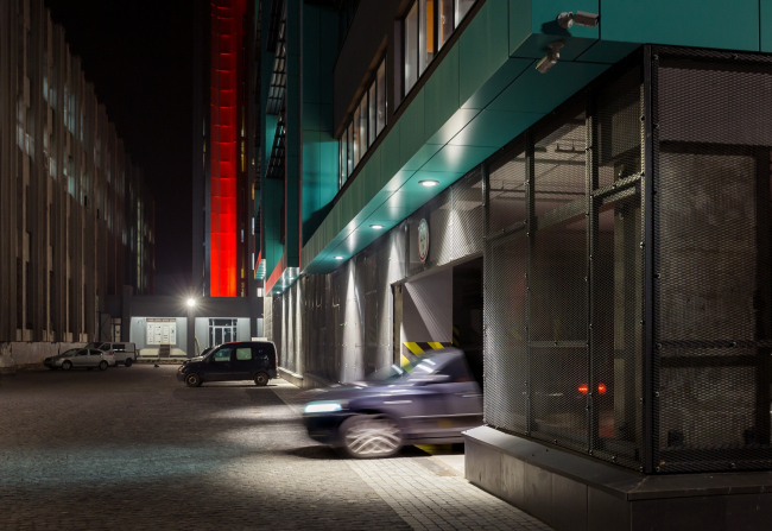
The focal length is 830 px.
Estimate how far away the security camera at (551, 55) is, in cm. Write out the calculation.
Edges: (561, 40), (540, 73)
Real size: about 29.9 cm
Apparent size = sqrt((561 - 540)^2 + (73 - 40)^2) = 39 px
Depth = focal length * real size / apparent size = 830 * 29.9 / 39 = 636.3 cm
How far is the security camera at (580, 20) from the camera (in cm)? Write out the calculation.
Edges: (556, 21), (599, 19)
Real size: about 30.7 cm
Apparent size = sqrt((599 - 556)^2 + (21 - 19)^2) = 43 px
Depth = focal length * real size / apparent size = 830 * 30.7 / 43 = 592.6 cm
